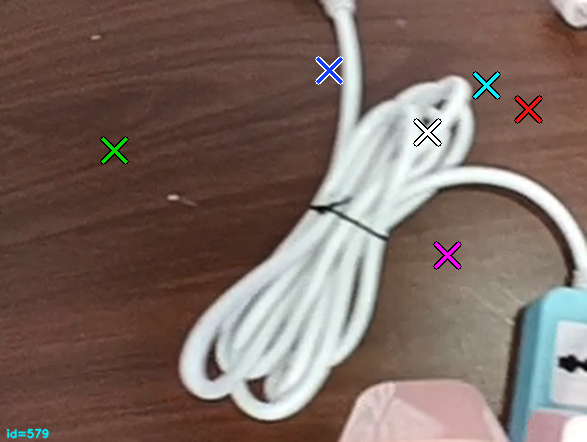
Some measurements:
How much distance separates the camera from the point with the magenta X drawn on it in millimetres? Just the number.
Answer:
279
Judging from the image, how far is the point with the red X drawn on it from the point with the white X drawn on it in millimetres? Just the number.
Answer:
58
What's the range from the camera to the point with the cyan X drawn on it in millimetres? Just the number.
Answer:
299
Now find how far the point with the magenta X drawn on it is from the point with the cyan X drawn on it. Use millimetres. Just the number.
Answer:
90
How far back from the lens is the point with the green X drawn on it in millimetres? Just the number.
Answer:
316
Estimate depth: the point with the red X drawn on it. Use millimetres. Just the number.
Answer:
292
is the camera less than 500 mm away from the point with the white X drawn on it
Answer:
Yes
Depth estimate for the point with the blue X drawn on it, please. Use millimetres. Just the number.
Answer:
311
